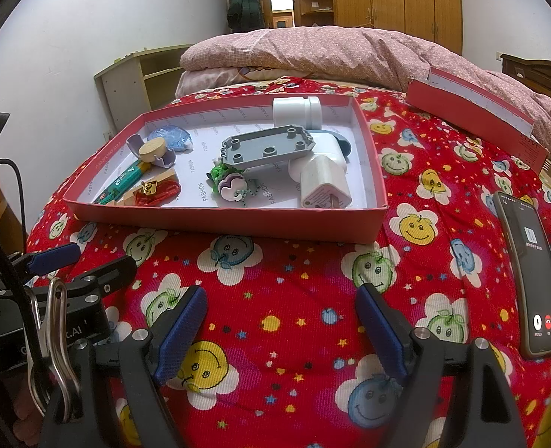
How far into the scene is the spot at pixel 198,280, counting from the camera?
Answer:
13.0 centimetres or so.
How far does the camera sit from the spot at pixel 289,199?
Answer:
Around 16.4 centimetres.
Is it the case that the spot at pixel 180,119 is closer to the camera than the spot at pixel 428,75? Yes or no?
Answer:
yes
